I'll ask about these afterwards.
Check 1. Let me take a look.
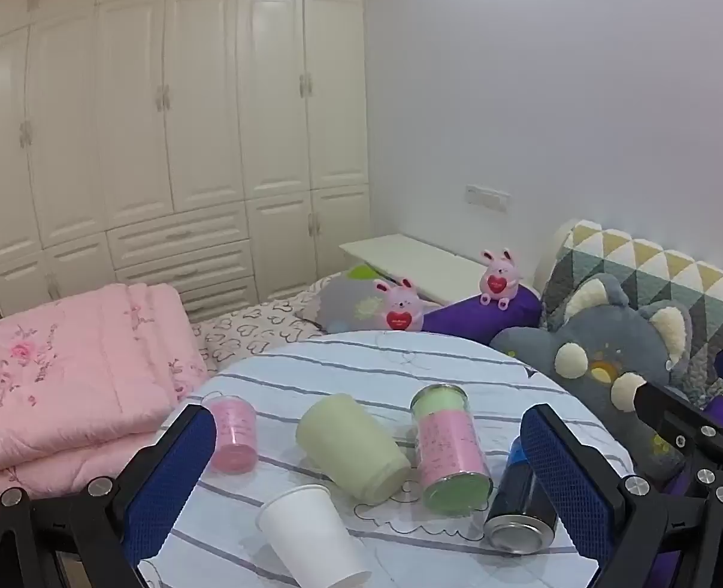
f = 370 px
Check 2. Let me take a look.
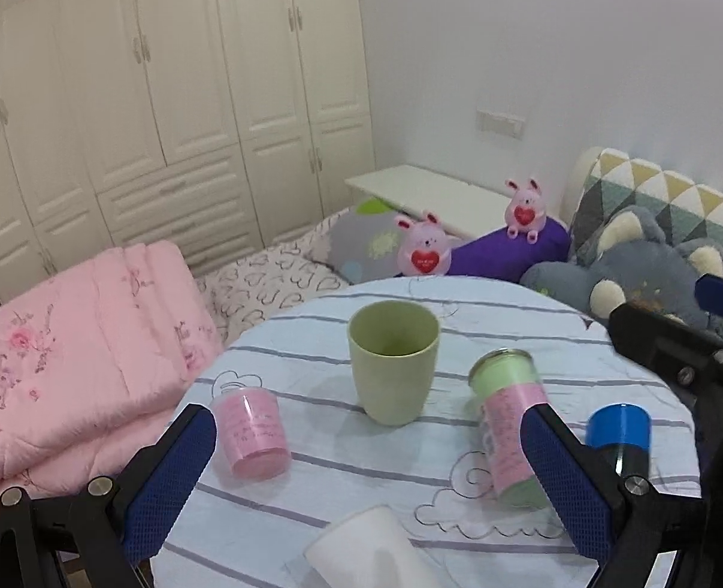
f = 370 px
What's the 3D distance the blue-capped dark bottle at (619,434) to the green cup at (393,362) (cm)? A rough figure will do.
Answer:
Roughly 20 centimeters in a straight line.
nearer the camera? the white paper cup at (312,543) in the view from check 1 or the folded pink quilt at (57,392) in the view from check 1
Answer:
It looks like the white paper cup is nearer.
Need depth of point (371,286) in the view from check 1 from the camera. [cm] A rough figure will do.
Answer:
145 centimeters or so.
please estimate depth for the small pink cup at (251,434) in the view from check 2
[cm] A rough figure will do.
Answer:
It's about 28 centimeters away.
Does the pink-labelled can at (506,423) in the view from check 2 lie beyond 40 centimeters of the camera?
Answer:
No.
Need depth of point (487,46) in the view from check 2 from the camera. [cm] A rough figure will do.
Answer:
116 centimeters from the camera.
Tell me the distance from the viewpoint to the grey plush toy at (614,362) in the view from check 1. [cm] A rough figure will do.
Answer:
The depth is 72 centimeters.
